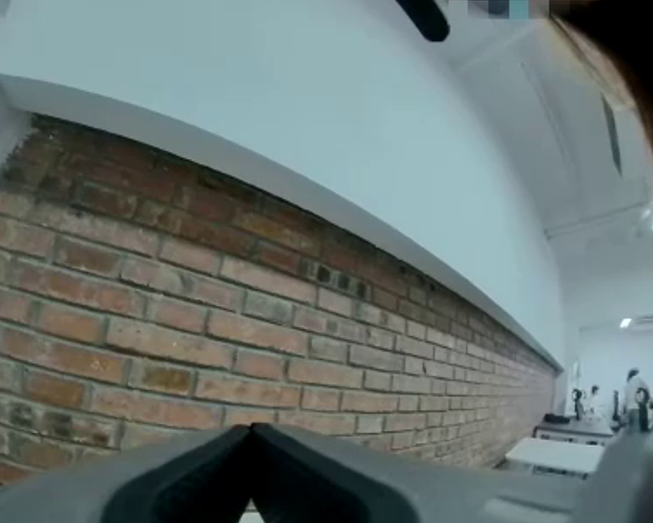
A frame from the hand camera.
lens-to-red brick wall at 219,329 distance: 450 millimeters.
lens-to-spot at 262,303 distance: 523 millimeters.
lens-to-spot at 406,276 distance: 877 millimeters.
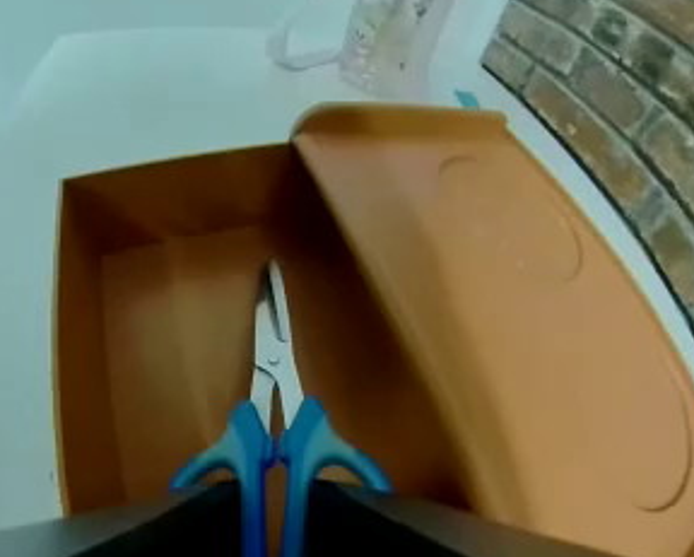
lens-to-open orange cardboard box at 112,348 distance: 145 millimeters.
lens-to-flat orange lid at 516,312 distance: 138 millimeters.
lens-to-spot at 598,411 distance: 122 millimeters.
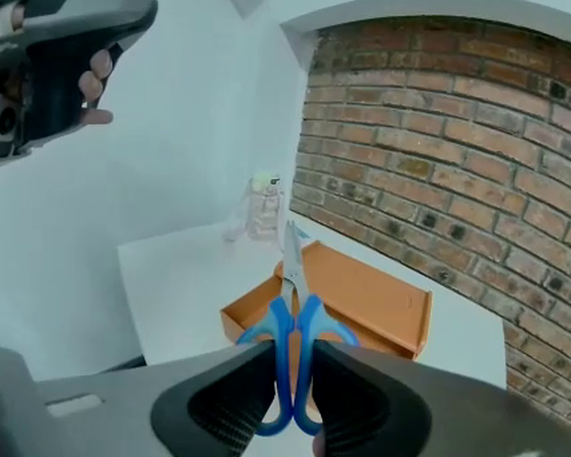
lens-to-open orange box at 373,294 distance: 291 millimeters.
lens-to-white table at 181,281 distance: 360 millimeters.
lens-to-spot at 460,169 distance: 376 millimeters.
